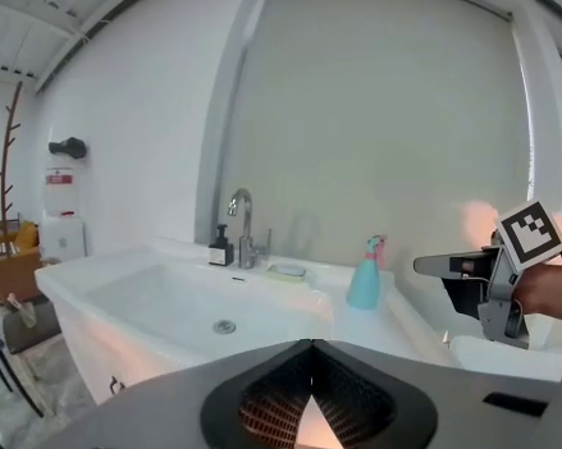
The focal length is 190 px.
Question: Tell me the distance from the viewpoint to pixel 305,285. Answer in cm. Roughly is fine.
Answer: Around 57 cm.

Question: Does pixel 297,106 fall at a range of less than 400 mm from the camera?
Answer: no

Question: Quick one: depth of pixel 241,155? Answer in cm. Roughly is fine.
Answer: Close to 88 cm.

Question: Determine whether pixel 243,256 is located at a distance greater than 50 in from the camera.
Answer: no

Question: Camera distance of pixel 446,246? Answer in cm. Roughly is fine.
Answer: I'd estimate 65 cm.

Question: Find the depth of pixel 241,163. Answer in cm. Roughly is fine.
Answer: Maybe 88 cm.

